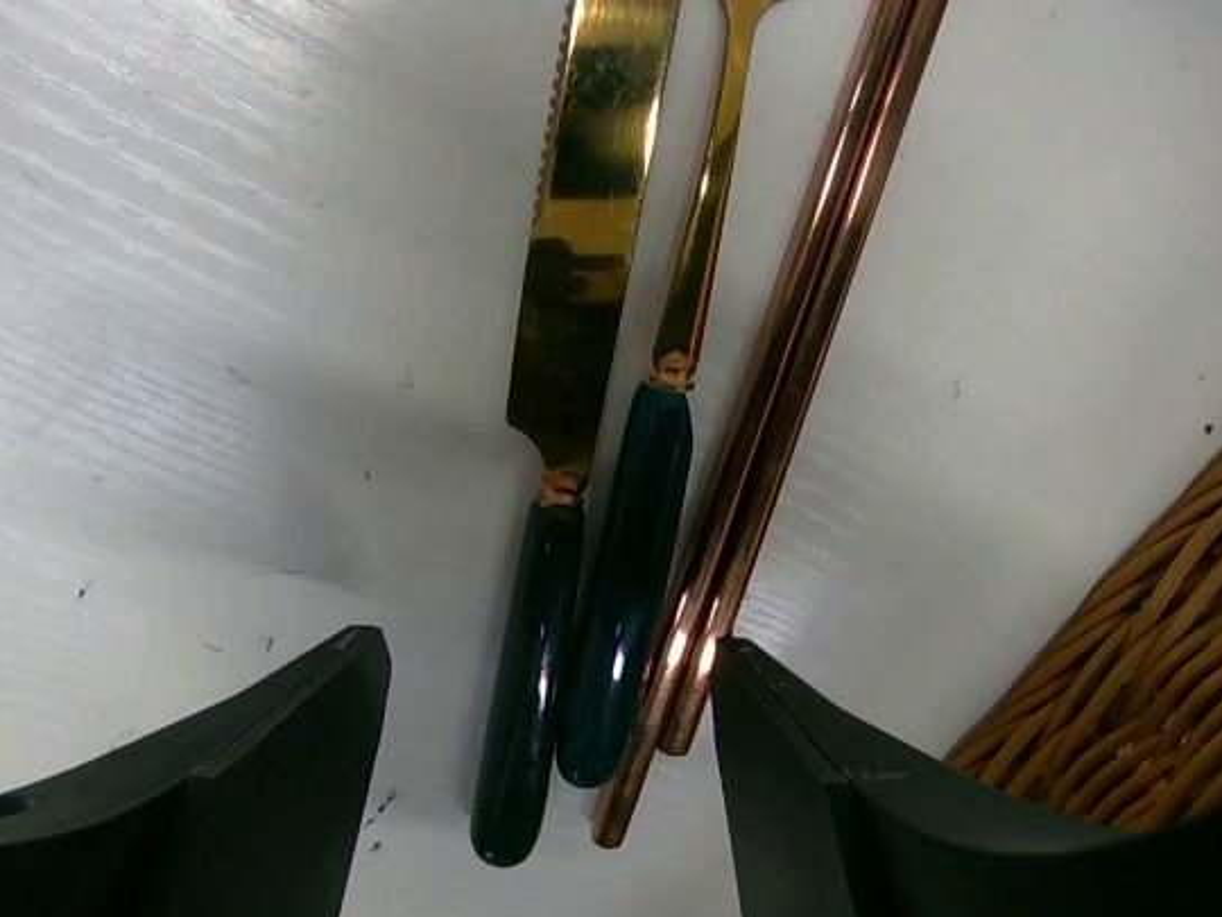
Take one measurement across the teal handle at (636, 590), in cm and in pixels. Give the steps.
Real size ≈ 1.4 cm
Edge pixels: (592, 580), (664, 597)
Size in pixels = sqrt((664 - 592)^2 + (597 - 580)^2) = 74 px
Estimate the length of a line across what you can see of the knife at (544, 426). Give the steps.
Real size ≈ 1.5 cm
Edge pixels: (508, 420), (597, 435)
Size in pixels = sqrt((597 - 508)^2 + (435 - 420)^2) = 90 px
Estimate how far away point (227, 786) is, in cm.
8.6
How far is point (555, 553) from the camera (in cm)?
15.4
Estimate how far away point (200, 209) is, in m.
0.12
